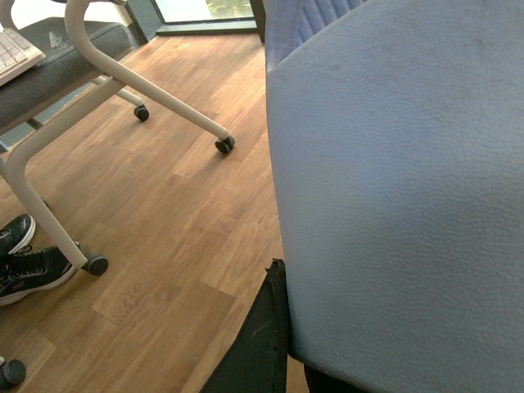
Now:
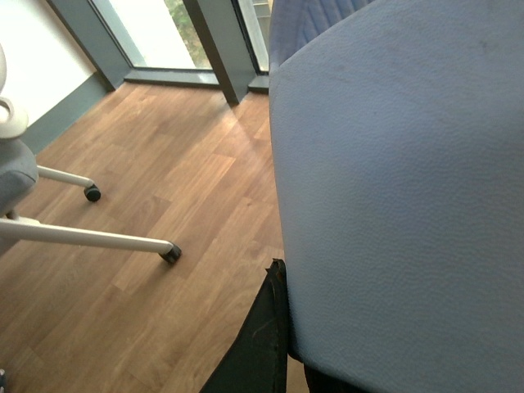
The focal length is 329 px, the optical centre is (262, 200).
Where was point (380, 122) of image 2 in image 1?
moved
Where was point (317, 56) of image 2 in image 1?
on the gripper
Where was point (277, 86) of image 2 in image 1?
on the gripper
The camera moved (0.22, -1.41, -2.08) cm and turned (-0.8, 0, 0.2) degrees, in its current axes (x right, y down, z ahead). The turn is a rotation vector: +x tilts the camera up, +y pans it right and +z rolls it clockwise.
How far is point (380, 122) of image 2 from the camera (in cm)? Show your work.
Match in image 1: it moved, so can't triangulate
Depth ≈ 6.3 cm
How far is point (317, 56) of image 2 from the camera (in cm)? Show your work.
Match in image 1: it moves with the camera, so can't triangulate
Depth ≈ 7.1 cm
